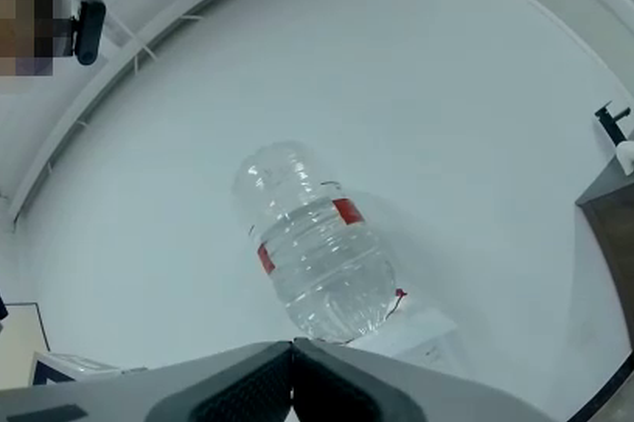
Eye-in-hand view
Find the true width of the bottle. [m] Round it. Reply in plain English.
Maybe 0.22 m.

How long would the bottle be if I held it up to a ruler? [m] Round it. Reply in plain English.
Roughly 0.43 m at its longest.

